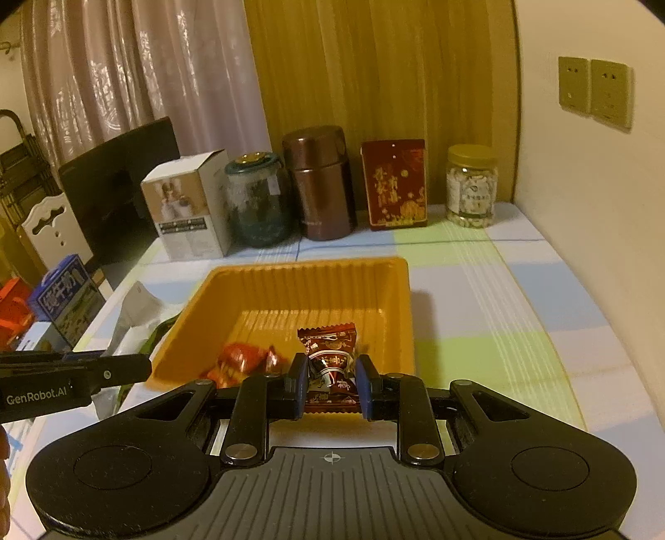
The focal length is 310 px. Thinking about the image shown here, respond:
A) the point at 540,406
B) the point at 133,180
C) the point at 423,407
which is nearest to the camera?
the point at 423,407

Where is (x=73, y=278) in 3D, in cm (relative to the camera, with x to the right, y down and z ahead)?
(-79.7, -2.9, 71.6)

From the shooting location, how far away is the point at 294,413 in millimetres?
91

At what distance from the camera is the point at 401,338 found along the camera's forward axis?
0.279m

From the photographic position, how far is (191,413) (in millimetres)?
69

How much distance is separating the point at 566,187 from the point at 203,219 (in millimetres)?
631

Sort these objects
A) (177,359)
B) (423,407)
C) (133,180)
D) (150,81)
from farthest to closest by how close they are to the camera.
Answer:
(150,81), (133,180), (177,359), (423,407)

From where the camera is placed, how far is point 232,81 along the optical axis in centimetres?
114.6

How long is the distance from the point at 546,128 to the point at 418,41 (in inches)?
10.81

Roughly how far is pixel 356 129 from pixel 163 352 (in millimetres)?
490

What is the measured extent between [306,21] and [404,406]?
598 mm

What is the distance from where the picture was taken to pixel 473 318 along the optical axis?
1.199 ft

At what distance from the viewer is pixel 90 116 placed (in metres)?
1.143

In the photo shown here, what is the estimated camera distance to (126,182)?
0.665 meters

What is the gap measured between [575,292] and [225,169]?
616mm

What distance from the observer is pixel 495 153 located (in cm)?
46.4

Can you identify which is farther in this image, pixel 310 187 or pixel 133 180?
pixel 133 180

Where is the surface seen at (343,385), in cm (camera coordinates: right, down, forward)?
(0.5, 4.2, 13.1)

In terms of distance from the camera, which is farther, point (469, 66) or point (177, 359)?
point (469, 66)

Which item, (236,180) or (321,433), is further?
(236,180)

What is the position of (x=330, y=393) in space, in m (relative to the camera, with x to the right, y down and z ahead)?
(-0.001, 0.046, 0.129)

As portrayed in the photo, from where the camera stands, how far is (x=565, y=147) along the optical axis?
0.362 metres

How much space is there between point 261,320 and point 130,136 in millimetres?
664
